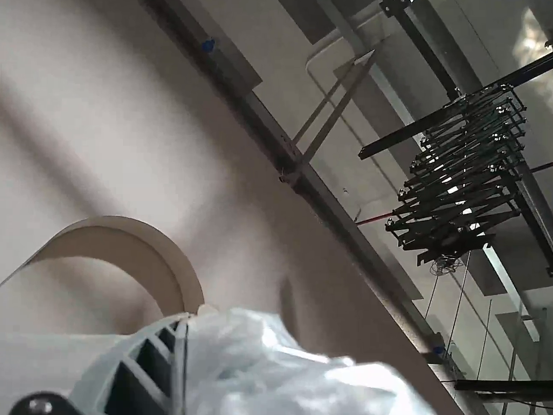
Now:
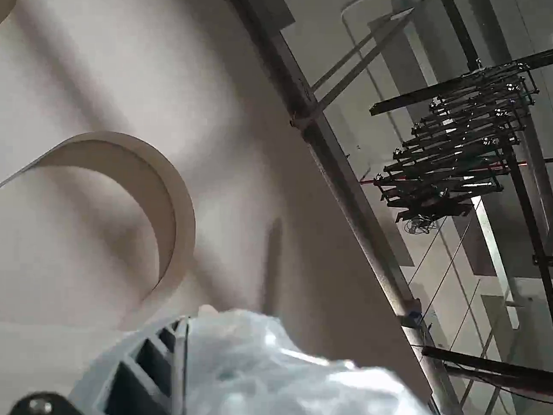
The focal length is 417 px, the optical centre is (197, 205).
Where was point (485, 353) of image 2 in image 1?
[512, 374]
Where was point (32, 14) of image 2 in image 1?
[10, 110]
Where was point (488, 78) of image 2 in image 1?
[474, 105]
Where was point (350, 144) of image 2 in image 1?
[338, 189]
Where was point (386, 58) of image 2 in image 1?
[357, 102]
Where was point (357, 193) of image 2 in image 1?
[356, 236]
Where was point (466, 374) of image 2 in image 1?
[499, 399]
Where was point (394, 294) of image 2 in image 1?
[414, 332]
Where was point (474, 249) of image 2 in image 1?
[479, 270]
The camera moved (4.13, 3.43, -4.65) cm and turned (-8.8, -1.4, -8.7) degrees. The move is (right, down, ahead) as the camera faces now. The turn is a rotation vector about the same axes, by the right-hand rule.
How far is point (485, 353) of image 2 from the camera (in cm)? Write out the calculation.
Match in image 1: (512, 374)
Lens distortion: too large to triangulate
Depth by eye ≈ 454.1 cm
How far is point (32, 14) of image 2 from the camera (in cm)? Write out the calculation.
Match in image 1: (10, 110)
Lens distortion: too large to triangulate
Depth by eye ≈ 157.7 cm
